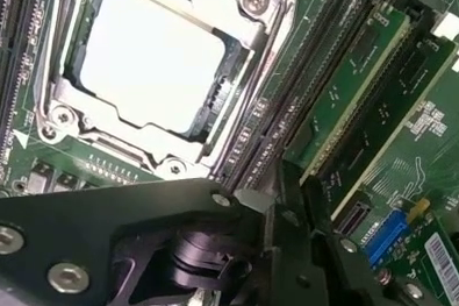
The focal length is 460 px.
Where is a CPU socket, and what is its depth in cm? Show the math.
Pixel: (171, 40)
Edge pixels: (65, 15), (265, 77)
Size in the image = sqrt((265 - 65)**2 + (77 - 15)**2) = 209 px
True size ~ 7.2 cm
Depth = focal length * true size / size in the image = 460 * 7.2 / 209 = 15.8 cm
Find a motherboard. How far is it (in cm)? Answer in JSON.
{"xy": [432, 75], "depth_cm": 13.4}
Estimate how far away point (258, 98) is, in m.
0.170
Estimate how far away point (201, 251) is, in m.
0.111
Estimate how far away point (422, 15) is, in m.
0.140
